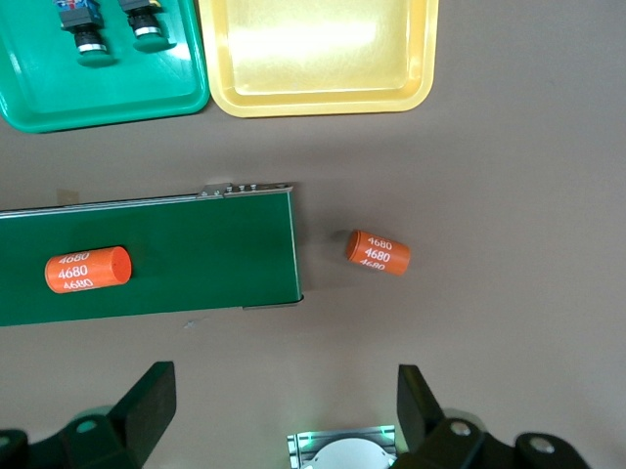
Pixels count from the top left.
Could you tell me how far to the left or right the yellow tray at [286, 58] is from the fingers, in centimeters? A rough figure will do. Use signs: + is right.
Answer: -2
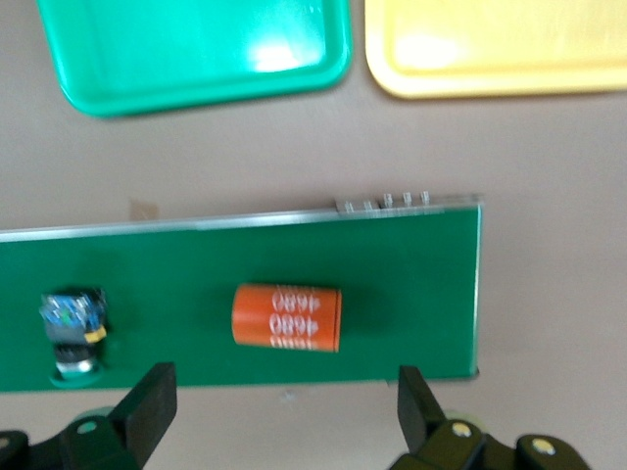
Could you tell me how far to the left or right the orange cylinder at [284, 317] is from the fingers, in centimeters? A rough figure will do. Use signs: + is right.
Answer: -1
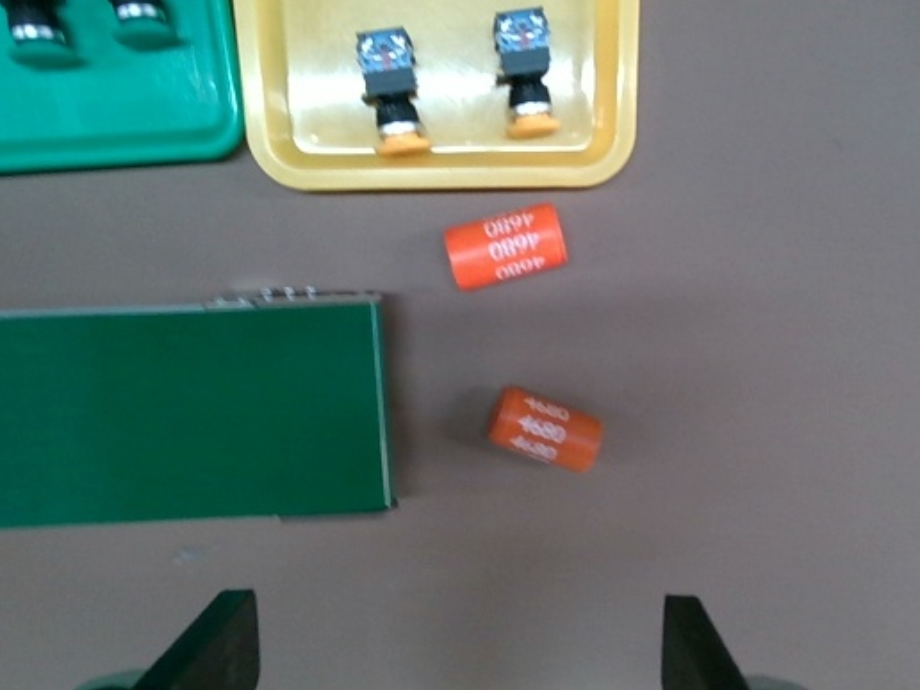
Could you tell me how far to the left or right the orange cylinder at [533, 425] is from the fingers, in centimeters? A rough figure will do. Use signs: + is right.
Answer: +3
